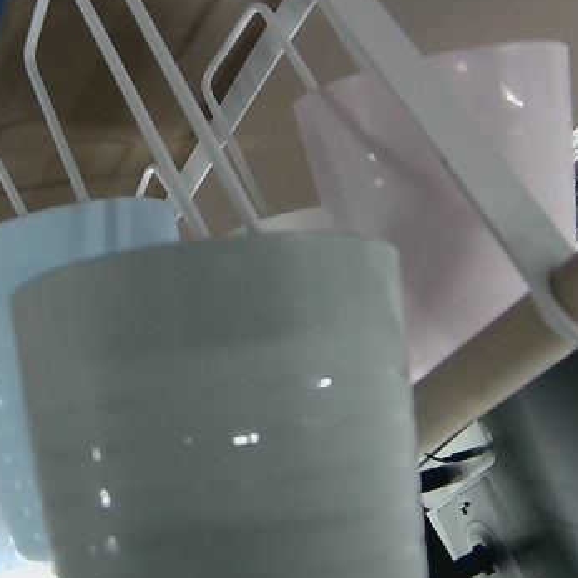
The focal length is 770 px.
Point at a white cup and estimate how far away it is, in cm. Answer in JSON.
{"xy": [216, 386], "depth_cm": 9.8}
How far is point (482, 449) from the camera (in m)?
0.731
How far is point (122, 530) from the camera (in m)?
0.104
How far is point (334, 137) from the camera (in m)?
0.209
